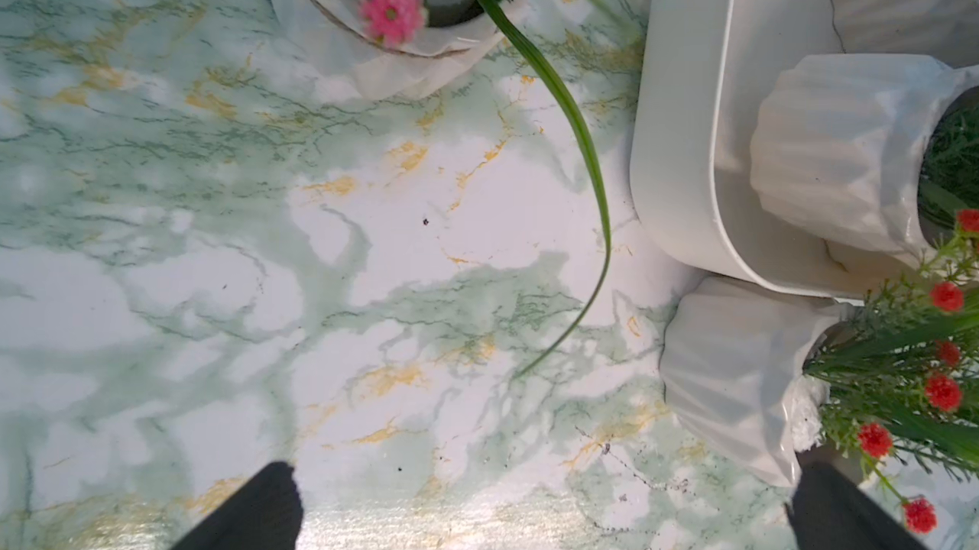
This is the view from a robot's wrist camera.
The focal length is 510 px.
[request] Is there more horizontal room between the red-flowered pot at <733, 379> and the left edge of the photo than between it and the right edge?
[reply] yes
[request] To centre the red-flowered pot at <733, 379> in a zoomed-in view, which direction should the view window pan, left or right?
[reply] right
